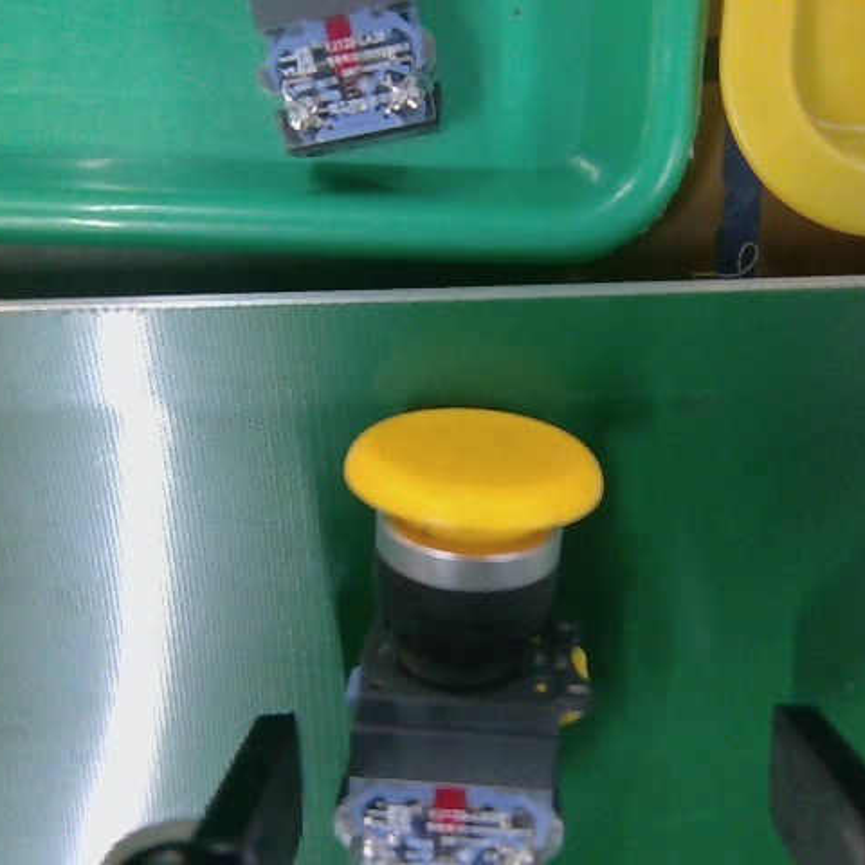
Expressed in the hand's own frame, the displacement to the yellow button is 1.0 cm left, 5.4 cm up and 2.9 cm back.
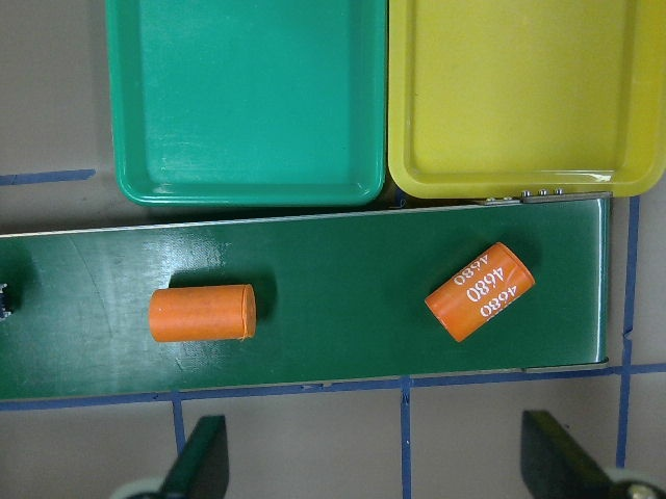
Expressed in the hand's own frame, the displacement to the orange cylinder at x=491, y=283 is 11.7 cm right, 0.3 cm up and 24.3 cm forward.
